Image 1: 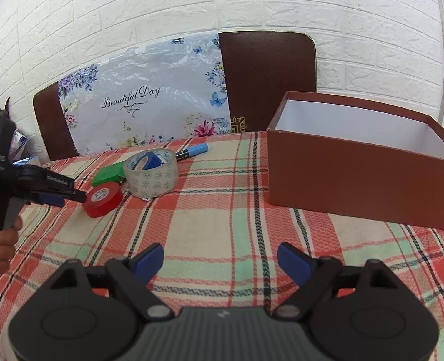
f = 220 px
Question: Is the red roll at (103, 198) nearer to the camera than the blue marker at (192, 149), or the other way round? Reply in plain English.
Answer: The red roll sits closer.

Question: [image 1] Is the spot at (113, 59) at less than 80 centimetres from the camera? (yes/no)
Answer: yes

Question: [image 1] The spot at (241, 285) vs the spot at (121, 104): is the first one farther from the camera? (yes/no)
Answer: no

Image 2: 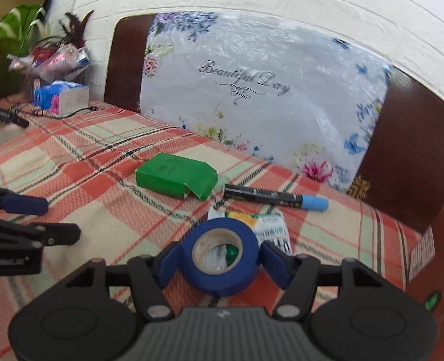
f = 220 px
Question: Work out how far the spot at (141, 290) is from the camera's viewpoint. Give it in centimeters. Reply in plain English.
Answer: The spot at (141, 290) sits about 6.4 centimetres away.

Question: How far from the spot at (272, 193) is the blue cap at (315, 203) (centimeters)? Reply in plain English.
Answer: Just about 5.9 centimetres.

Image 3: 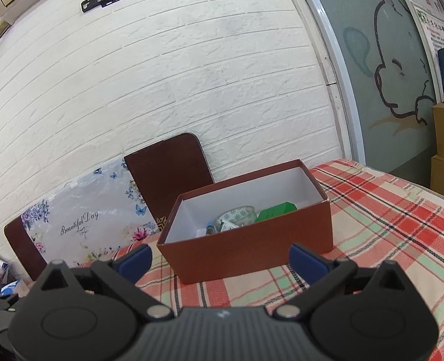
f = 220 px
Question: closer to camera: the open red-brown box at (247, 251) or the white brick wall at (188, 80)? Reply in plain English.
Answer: The open red-brown box is the nearer one.

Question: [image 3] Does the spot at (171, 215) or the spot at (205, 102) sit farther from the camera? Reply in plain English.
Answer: That's the spot at (205, 102).

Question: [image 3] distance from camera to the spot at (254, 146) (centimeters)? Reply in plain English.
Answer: 65.3 centimetres from the camera.

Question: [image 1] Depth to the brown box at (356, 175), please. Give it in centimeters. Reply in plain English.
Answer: Roughly 20.4 centimetres from the viewpoint.

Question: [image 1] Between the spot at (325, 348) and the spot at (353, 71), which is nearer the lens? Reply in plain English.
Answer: It's the spot at (325, 348).

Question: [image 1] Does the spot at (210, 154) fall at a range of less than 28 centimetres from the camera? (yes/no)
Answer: no

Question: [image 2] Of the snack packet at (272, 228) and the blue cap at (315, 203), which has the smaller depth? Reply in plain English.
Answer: Pretty sure it's the snack packet.

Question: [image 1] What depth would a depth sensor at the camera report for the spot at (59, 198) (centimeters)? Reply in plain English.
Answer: The spot at (59, 198) sits about 28.6 centimetres away.

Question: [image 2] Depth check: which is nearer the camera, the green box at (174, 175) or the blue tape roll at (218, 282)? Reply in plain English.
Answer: The blue tape roll, by the look of it.

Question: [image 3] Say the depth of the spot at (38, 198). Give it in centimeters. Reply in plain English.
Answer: I'd estimate 54.2 centimetres.

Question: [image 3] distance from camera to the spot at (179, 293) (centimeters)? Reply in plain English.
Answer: Looks like 35.8 centimetres.

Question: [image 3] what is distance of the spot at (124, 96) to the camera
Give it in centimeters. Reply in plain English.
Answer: Around 54.6 centimetres.

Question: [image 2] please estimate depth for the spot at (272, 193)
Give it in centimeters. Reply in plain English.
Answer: Somewhere near 24.9 centimetres.

